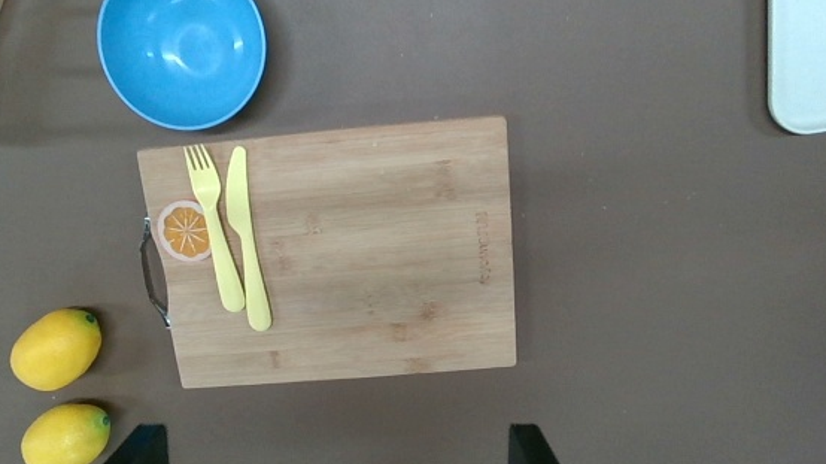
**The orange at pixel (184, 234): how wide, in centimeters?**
4.5

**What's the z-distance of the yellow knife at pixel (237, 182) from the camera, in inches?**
20.4

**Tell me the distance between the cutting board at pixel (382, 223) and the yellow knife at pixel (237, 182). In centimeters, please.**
13.5

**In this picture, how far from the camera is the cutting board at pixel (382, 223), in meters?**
0.524

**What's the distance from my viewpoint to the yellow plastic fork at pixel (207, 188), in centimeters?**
51.7

